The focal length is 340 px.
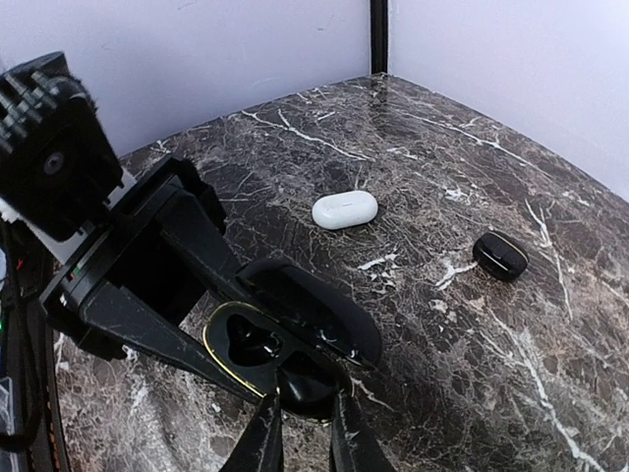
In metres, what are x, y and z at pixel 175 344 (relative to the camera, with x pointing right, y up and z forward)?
(-0.046, -0.038, 0.109)

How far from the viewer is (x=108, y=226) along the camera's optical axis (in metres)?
0.129

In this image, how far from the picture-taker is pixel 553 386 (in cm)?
19.4

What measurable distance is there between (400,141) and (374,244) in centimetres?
21.1

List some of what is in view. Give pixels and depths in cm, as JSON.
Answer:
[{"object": "black earbud", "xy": [312, 379], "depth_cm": 9.5}, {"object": "small closed black case", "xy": [500, 256], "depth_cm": 26.5}, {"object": "closed white case", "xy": [345, 209], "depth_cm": 32.7}]

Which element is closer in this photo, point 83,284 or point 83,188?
point 83,188

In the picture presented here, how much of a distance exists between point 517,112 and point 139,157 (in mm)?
646

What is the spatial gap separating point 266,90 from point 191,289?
57.4 centimetres

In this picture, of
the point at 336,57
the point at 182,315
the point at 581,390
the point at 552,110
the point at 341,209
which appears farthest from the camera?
the point at 336,57

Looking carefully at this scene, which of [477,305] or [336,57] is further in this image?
[336,57]

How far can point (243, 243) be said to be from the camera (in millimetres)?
334

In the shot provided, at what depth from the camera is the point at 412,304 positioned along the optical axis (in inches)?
10.48

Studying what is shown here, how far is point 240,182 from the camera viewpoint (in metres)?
0.411

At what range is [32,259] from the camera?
0.330 metres

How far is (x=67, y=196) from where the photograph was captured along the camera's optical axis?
83mm

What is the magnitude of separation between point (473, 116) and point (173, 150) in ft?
1.667

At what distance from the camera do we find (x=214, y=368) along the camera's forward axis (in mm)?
109

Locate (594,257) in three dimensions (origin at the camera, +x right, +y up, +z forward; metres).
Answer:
(0.317, -0.022, 0.275)
